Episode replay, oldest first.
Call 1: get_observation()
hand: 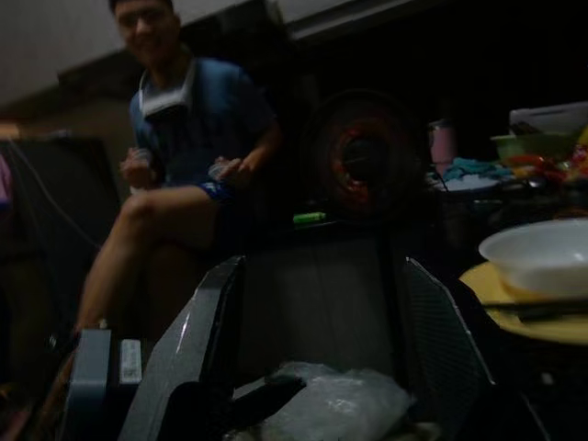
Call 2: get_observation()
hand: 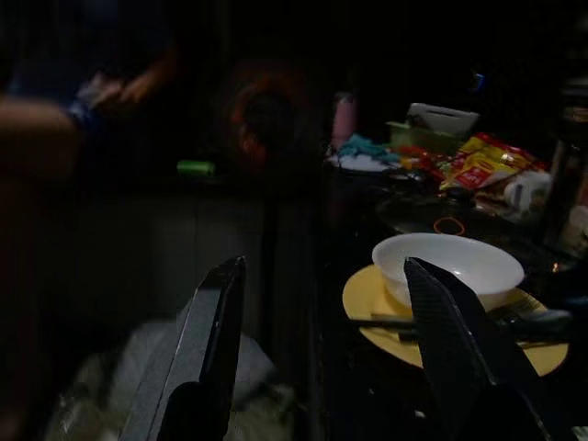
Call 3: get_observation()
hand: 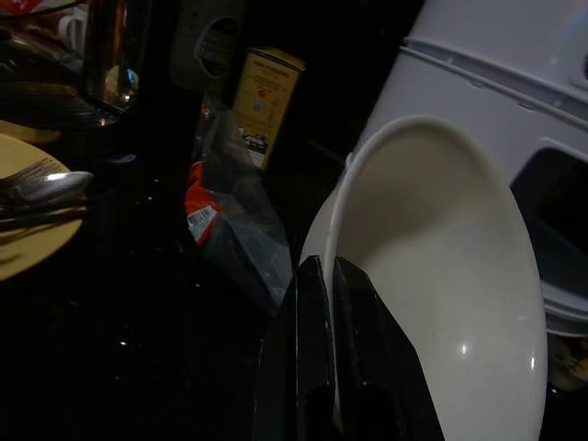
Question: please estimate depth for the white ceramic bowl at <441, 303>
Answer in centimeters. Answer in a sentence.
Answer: The depth of the white ceramic bowl at <441, 303> is 17.1 cm.

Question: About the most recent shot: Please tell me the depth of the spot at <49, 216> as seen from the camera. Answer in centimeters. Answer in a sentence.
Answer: The camera is separated from the spot at <49, 216> by 26.7 cm.

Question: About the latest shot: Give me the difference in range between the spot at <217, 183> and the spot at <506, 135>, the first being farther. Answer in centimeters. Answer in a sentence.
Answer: The extra depth of the spot at <217, 183> over the spot at <506, 135> is 14.3 cm.

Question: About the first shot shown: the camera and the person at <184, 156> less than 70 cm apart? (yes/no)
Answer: no

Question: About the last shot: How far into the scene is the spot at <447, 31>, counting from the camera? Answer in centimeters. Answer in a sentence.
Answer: Measured from the camera, the spot at <447, 31> is 24.7 cm away.

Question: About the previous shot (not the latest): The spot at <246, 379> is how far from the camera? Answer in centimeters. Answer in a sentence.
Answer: The spot at <246, 379> sits 85.3 cm from the camera.

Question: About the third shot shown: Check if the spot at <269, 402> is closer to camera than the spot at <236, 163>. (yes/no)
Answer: yes

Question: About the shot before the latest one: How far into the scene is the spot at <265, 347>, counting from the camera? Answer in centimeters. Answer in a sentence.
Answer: Seen from the camera, the spot at <265, 347> lies at a depth of 100.5 cm.

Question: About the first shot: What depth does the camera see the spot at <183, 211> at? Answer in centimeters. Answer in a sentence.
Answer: The z-distance from the camera to the spot at <183, 211> is 93.0 cm.

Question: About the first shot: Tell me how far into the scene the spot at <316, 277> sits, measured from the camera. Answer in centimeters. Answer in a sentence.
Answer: Along the camera's viewing axis, the spot at <316, 277> is 111.4 cm out.

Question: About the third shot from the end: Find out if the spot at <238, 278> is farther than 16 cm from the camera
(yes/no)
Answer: no

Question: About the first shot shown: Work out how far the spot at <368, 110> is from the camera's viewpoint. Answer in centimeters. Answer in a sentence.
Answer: The depth of the spot at <368, 110> is 90.6 cm.

